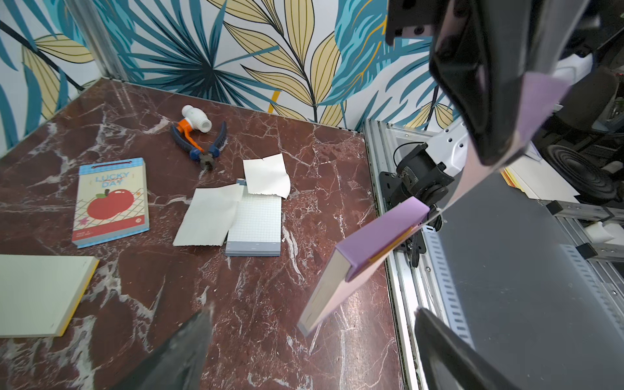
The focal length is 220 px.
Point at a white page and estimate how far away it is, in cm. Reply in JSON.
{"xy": [211, 213], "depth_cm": 39.0}
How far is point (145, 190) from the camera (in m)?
0.397
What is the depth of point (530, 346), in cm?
38.2
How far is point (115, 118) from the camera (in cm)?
49.0
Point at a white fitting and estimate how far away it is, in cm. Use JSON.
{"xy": [193, 114], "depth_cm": 49.3}
